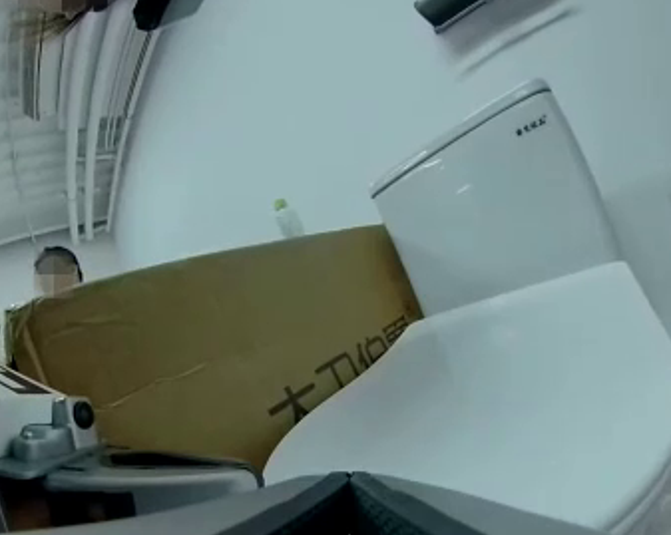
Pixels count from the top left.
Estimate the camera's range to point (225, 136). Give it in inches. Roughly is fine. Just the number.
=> 52
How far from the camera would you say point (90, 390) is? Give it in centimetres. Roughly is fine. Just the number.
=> 22
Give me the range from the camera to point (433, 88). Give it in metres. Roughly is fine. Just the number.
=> 0.69
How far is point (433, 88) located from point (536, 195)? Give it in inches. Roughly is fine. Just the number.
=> 18
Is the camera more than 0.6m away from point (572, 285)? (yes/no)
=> No
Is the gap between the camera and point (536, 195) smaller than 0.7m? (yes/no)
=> Yes
